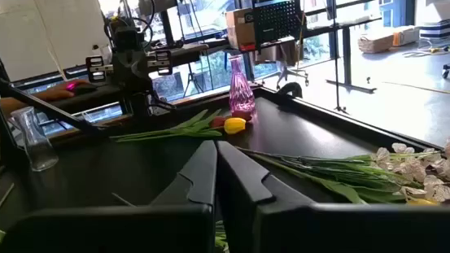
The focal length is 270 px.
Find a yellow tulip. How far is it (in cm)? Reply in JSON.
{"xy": [235, 123], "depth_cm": 58.3}
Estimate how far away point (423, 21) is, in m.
4.20
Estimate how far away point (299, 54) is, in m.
3.44
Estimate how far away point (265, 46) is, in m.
2.43
